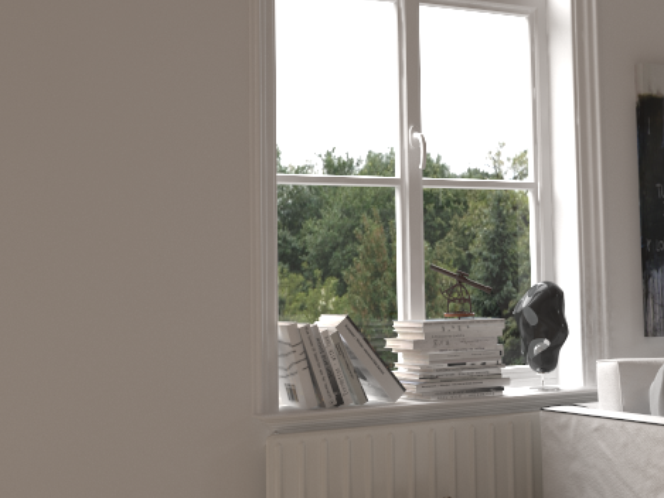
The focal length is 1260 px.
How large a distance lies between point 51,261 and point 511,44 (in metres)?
1.73

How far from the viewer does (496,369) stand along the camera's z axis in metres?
3.80

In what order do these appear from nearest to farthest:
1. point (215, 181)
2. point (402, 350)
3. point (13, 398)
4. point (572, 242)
1. point (13, 398)
2. point (215, 181)
3. point (402, 350)
4. point (572, 242)

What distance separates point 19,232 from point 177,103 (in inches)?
21.0

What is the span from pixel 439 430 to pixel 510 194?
2.93 ft

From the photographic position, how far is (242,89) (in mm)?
3480

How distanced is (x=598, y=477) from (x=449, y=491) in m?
0.44

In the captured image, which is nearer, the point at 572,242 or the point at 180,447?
the point at 180,447

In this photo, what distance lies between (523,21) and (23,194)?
5.93 ft

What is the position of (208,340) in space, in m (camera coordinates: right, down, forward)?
(-0.32, 0.24, 3.42)

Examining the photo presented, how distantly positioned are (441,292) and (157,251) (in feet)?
2.99

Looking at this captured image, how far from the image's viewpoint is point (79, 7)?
3287mm

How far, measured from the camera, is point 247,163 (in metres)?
3.48

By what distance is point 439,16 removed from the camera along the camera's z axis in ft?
13.2

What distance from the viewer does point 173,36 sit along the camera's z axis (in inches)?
134

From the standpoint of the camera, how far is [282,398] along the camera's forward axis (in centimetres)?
366

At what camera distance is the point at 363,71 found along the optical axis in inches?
153

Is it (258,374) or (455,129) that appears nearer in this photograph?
(258,374)

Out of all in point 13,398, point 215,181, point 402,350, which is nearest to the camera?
point 13,398

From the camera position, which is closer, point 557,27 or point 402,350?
point 402,350

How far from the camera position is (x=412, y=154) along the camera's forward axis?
391 centimetres

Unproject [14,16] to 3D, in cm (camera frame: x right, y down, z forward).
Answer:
(-79, -59, 321)

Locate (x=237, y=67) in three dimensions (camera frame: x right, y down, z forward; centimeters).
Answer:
(-26, -50, 347)
